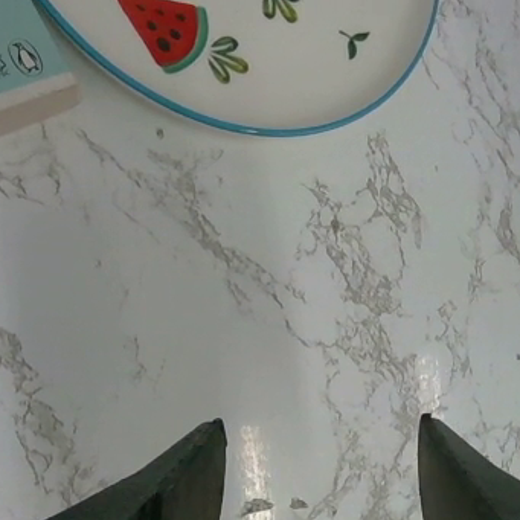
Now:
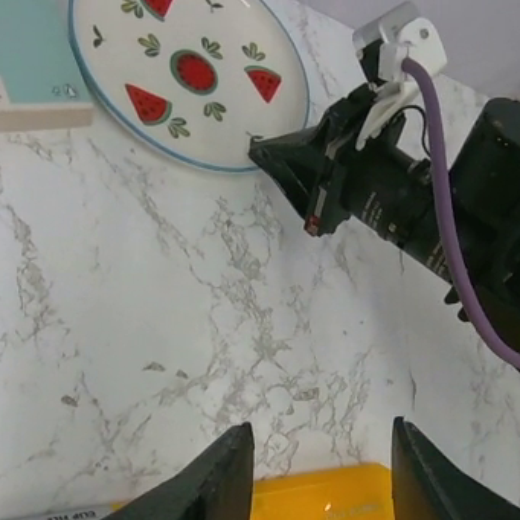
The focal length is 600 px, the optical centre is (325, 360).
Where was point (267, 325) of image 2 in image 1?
[411, 383]
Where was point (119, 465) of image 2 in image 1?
out of view
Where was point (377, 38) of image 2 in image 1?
out of view
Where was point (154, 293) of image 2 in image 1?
[238, 387]
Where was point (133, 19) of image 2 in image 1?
out of view
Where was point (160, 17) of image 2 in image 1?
out of view
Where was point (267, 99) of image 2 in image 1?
out of view
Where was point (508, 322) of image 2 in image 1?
moved
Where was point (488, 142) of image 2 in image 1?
moved
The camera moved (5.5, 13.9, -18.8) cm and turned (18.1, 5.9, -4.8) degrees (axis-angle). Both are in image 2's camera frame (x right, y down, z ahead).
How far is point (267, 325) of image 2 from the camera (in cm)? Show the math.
Same point in image 1: (411, 383)
Lens distortion: small
With the camera's turn undone = (411, 383) rotated by (-18.1, -5.9, 4.8) degrees = (341, 586)
Parallax in y = 586 - 325 = 261 px
Pixels from centre = 586 - 360 = 226 px
Depth = (focal length · move down - pixels from centre · move ahead) / parallax = (600 · 13.9 - 226 · (-18.8)) / 261 = (8340 - (-4248.8)) / 261 = 12588.8 / 261 = 48.2 cm
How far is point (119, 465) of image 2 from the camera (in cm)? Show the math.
Same point in image 1: out of view, so can't triangulate
Estimated depth ≈ 39.4 cm
